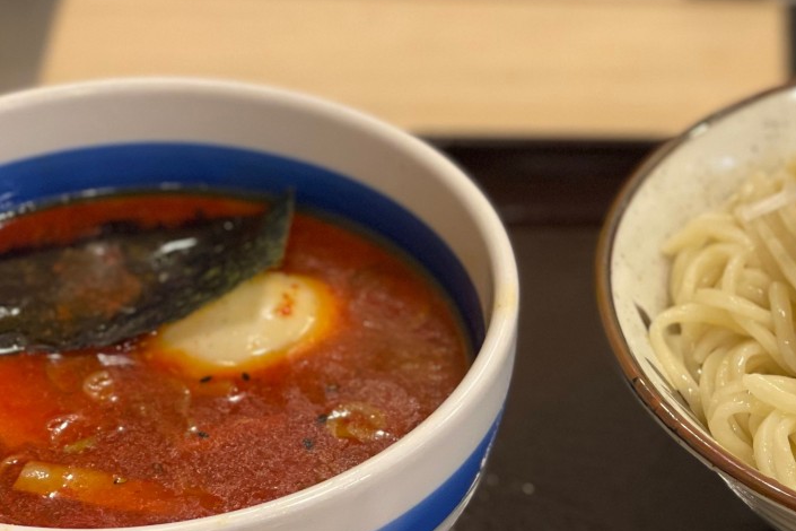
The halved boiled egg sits 566 mm from the camera.
